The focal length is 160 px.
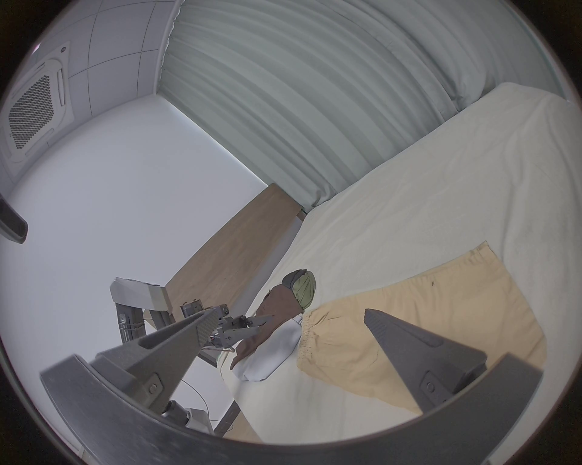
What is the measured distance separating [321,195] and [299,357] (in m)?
1.279

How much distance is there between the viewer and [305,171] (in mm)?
1320

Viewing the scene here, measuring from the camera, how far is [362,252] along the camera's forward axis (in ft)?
1.681

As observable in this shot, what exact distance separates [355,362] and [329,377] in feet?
0.203

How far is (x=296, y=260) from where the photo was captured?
3.023 ft

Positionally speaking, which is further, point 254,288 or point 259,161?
point 259,161

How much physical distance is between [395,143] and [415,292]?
105.2 centimetres

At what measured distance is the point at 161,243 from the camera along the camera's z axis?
2.853 ft

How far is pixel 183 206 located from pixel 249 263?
665 mm

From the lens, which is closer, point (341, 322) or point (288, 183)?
point (341, 322)

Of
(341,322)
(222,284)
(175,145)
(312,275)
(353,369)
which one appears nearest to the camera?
(353,369)

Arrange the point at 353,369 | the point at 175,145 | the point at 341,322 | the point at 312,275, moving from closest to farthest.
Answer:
1. the point at 353,369
2. the point at 341,322
3. the point at 312,275
4. the point at 175,145

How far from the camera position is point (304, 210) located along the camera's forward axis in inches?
61.94

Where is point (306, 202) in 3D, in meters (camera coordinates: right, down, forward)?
(0.156, -0.289, 1.472)

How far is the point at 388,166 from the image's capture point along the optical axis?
0.845m

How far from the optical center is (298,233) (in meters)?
1.312

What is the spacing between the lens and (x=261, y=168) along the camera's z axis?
1428mm

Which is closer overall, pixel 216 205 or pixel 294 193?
pixel 216 205

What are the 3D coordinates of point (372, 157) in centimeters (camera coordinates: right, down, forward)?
(59.6, -55.0, 99.6)

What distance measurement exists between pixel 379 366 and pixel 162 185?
154.2cm

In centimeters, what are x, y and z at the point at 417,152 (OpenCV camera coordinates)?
(69.2, -43.9, 65.1)

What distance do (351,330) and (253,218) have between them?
109.8 centimetres

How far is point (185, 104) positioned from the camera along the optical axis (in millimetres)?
1201
